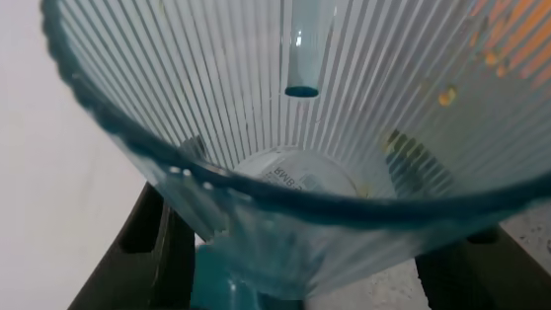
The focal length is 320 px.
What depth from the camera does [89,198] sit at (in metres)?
0.42

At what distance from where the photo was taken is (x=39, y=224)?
423mm

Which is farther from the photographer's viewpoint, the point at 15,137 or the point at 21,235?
the point at 21,235

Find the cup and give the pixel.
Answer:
(357, 162)

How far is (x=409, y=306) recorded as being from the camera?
25.9cm

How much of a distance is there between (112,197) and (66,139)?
0.324ft

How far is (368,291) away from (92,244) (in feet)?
1.30

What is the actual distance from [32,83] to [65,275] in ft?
1.01

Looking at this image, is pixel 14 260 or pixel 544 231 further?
pixel 14 260

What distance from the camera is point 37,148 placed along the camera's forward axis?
371mm

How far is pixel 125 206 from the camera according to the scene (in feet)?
1.46

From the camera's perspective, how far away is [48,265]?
464 mm

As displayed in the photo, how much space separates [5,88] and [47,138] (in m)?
0.07

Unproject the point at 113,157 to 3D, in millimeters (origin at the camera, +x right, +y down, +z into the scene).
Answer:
(-205, 3, 398)

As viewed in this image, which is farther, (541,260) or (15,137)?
(15,137)

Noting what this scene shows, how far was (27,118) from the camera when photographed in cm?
35.4

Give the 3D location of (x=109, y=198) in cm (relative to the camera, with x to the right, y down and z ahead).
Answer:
(-22.7, 6.0, 43.0)

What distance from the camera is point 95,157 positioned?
392mm
